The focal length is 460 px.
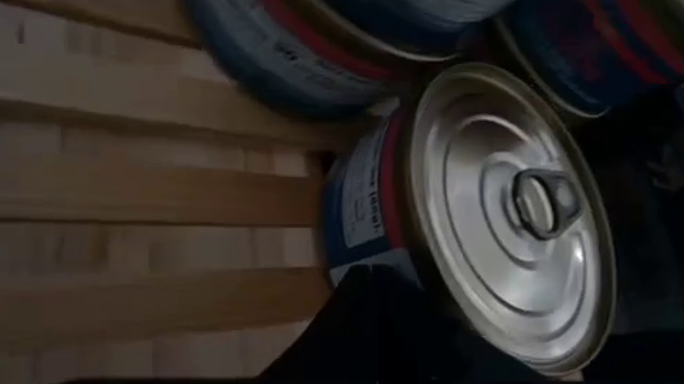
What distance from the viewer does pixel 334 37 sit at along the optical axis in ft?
0.358

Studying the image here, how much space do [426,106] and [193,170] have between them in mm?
61

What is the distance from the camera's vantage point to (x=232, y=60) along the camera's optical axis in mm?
124

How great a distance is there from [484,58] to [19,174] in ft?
0.458

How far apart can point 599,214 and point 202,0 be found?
132 millimetres

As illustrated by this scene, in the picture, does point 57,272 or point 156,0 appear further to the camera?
point 156,0

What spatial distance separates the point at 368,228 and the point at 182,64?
0.069 metres

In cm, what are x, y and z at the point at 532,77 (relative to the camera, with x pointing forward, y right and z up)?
(15.9, 6.5, 3.9)

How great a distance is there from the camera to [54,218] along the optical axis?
9.7 centimetres

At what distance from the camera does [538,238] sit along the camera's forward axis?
4.68 inches

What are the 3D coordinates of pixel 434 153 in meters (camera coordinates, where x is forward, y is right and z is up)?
(0.108, 0.022, 0.009)

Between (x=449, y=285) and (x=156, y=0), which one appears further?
(x=156, y=0)

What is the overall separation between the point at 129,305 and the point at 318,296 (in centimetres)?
5.0

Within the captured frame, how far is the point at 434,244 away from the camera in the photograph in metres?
0.098

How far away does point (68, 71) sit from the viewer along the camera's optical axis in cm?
10.9

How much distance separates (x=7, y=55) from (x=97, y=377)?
7.5 cm

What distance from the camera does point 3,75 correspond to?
0.101 m

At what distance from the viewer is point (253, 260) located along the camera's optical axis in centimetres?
12.1

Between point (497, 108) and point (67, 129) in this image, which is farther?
point (497, 108)

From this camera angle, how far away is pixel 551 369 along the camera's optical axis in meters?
0.107

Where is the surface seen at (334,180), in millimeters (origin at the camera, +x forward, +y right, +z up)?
(133, -2, 3)
